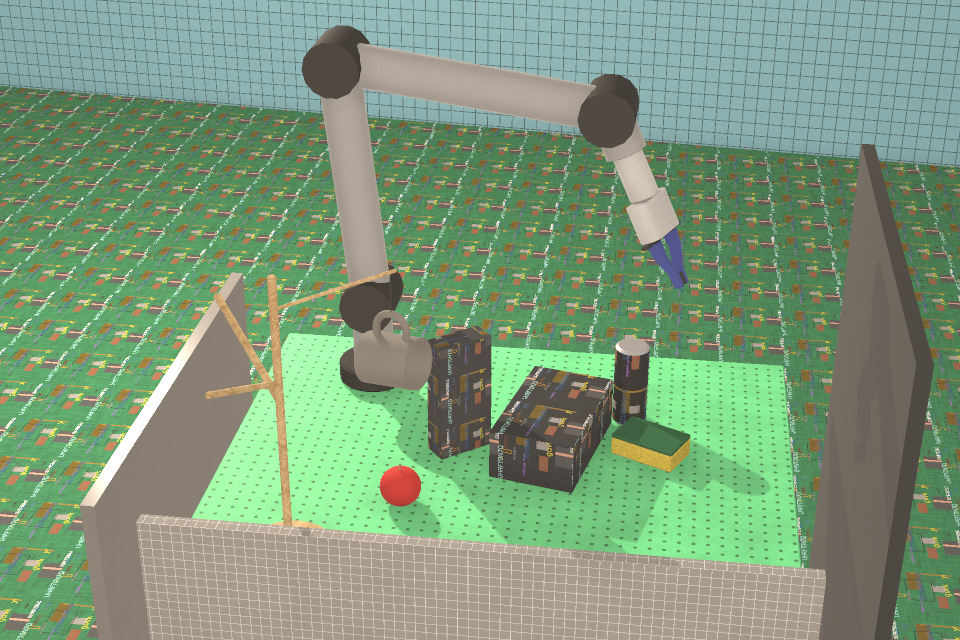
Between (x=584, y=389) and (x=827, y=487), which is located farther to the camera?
(x=827, y=487)

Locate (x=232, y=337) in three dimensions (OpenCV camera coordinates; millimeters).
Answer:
(-424, 30, 2605)

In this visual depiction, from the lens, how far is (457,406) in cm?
228.0

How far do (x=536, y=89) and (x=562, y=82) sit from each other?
43mm

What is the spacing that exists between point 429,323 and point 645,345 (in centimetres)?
175.4

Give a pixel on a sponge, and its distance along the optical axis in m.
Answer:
[650,443], 2.285 m

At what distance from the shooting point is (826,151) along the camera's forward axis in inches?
203.31

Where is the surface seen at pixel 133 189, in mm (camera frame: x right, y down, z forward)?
(-1114, -419, 4890)

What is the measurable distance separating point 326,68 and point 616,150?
0.451 m

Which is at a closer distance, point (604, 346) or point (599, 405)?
point (599, 405)

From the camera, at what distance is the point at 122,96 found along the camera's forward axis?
5.702m

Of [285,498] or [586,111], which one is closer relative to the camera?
[285,498]

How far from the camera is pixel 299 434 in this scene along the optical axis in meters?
2.371

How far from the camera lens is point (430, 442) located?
2.324 metres

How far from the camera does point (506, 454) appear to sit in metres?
2.237

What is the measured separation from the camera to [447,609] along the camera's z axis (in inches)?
77.31

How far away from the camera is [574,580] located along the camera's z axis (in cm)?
191.6

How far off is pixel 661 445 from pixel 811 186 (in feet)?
9.302
